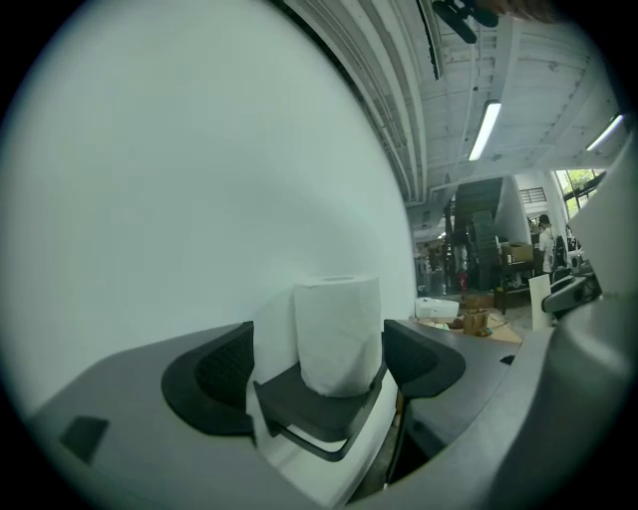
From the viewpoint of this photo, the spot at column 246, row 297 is 13 cm away.
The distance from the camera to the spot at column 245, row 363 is 6 cm.
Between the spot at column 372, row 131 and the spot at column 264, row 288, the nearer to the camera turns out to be the spot at column 264, row 288.
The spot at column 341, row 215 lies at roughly 31 cm from the camera.
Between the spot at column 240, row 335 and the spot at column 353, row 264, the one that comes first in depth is the spot at column 240, row 335.
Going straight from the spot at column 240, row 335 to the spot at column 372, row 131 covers 161 cm.
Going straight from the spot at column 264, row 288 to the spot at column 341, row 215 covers 23 cm.
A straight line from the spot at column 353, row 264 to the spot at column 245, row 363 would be 30 cm long.
